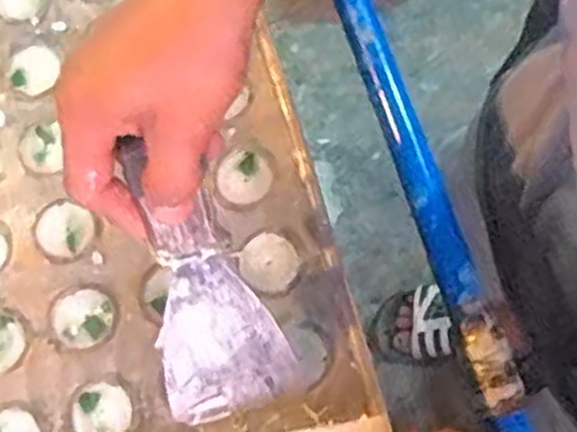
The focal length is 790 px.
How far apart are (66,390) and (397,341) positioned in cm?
88.4

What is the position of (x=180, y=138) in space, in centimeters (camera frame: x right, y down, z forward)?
(-4.8, -3.5, 35.1)

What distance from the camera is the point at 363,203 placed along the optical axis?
1.377 meters

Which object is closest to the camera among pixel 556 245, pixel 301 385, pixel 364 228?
pixel 301 385

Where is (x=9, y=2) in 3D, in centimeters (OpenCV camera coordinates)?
(-19.0, -14.6, 53.8)

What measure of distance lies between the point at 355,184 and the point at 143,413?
3.183ft

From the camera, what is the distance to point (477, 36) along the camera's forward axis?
148.2 centimetres

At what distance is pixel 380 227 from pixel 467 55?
38.5 centimetres

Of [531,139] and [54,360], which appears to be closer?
[54,360]

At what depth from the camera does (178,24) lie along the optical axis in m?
0.342

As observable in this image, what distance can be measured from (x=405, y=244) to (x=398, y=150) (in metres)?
0.852

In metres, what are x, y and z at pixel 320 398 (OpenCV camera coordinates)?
(0.019, 0.104, 0.452)

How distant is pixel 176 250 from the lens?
403mm

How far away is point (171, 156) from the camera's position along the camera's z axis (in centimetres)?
35.6

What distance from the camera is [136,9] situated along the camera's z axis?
35.0 centimetres

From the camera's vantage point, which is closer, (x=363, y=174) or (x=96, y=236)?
(x=96, y=236)

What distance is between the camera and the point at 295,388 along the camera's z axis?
17.93 inches

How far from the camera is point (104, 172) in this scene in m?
0.372

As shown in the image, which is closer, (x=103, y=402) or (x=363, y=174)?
(x=103, y=402)

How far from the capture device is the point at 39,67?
52.4 centimetres

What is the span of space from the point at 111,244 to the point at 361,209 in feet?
3.012

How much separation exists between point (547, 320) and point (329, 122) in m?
0.950

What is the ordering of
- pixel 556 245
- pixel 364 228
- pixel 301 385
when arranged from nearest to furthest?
pixel 301 385
pixel 556 245
pixel 364 228
